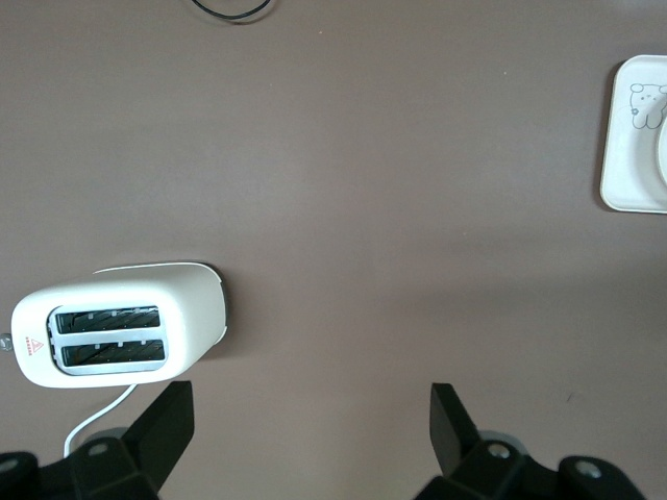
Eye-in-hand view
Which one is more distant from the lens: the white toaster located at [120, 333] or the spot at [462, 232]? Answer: The spot at [462, 232]
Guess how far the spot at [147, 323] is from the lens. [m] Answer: 0.512m
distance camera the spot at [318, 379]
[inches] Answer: 25.6in
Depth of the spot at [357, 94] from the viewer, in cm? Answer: 60.4cm
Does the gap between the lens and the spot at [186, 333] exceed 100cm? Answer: No
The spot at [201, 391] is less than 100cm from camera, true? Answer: Yes
